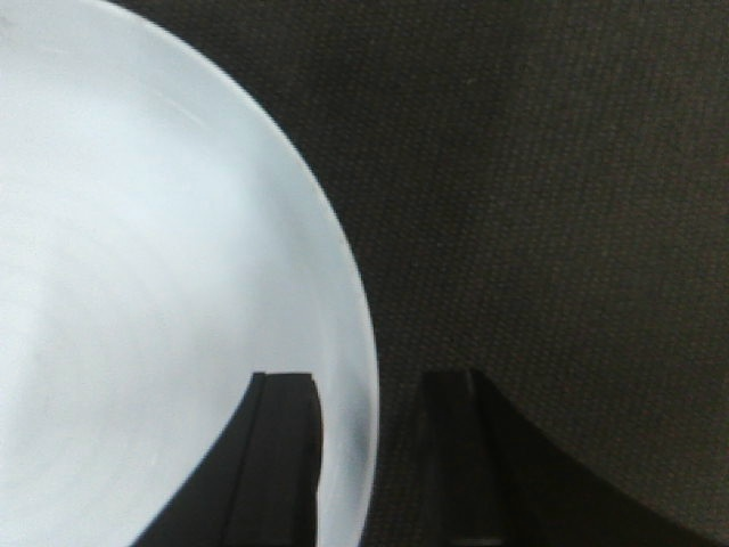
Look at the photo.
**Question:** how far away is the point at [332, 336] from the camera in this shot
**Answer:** 5 inches or so.

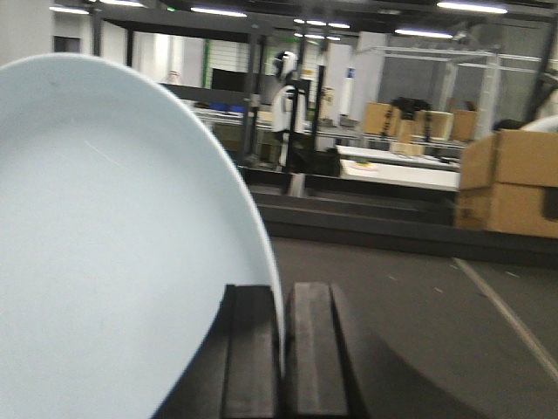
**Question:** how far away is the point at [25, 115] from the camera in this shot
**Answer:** 7 inches or so.

